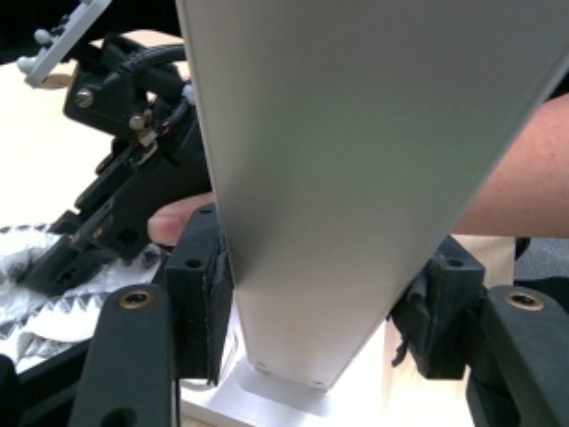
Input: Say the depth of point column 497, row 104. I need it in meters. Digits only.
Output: 0.046
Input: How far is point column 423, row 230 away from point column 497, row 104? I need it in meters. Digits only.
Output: 0.025
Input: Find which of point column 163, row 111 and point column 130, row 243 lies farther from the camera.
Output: point column 130, row 243
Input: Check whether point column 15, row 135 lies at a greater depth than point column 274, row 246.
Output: yes
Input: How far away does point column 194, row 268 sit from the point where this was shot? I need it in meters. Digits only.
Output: 0.076
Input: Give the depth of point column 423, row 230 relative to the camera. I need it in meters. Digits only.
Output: 0.066
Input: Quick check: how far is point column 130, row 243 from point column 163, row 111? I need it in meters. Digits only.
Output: 0.064
